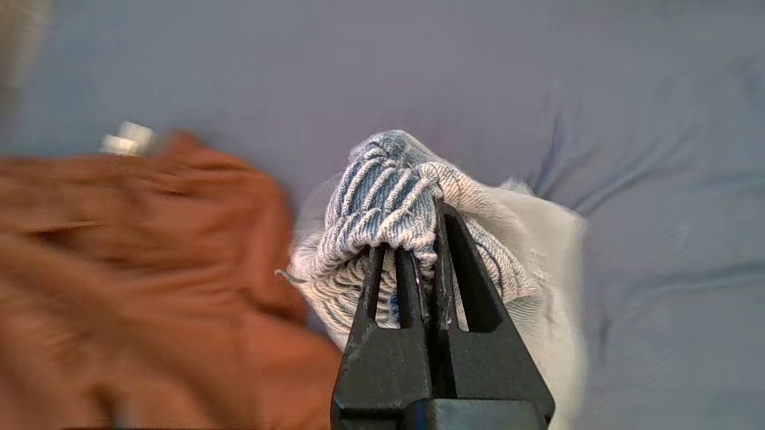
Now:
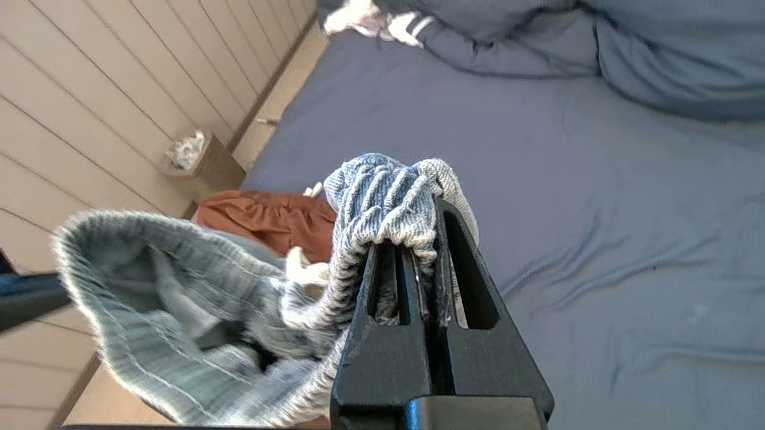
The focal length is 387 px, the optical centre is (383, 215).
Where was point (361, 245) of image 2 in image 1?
on the gripper
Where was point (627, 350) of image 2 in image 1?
[613, 298]
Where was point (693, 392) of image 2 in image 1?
[687, 334]
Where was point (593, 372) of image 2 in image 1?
[578, 335]
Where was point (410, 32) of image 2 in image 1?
out of view
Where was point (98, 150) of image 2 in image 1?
out of view
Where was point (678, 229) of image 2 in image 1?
[652, 128]
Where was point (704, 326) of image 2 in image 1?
[691, 251]
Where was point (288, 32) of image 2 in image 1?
out of view
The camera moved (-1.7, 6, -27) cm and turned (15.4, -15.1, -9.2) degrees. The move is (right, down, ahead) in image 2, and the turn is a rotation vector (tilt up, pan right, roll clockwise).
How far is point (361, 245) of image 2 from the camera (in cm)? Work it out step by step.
Match in image 1: it moves with the camera, so can't triangulate
Depth by eye ≈ 12.2 cm
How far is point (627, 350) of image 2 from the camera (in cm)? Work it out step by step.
Match in image 1: (613, 298)
Lens distortion: small
Without the rotation = (613, 298) rotated by (-15.4, 15.1, 9.2) degrees = (795, 518)
Parallax in x = 795 - 627 = 168 px
Pixels from centre = 795 - 383 = 412 px
Depth = (focal length * move right - pixels from centre * move ahead) / parallax = (387 * (-1.7) - 412 * (-27)) / 168 = (-657.9 - (-11124)) / 168 = 10466.1 / 168 = 62.3 cm
